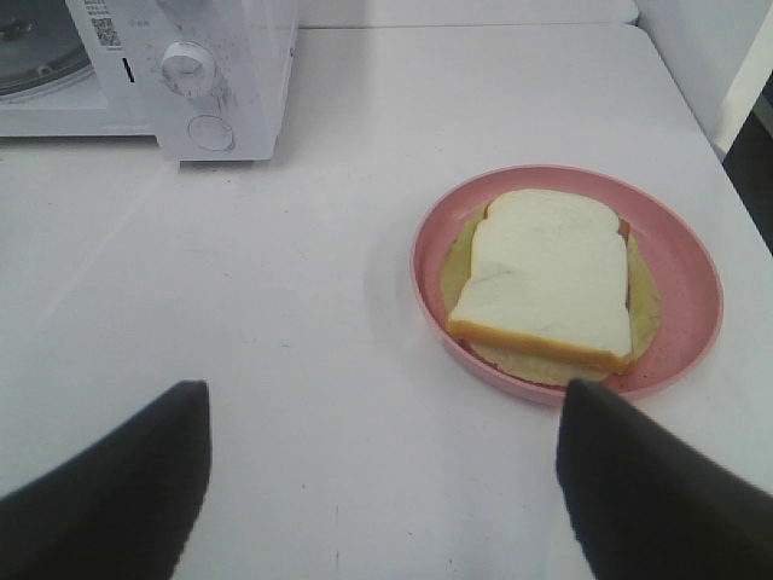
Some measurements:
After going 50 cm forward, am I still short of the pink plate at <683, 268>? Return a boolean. False
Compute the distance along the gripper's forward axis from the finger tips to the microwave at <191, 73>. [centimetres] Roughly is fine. I'd say 36 cm.
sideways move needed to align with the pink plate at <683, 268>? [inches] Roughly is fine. That's 9 in right.
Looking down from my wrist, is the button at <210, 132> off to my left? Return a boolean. True
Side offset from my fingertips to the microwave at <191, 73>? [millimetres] Best guess: 132 mm left.
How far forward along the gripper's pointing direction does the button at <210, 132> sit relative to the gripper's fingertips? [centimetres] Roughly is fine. Roughly 40 cm ahead of the tips.
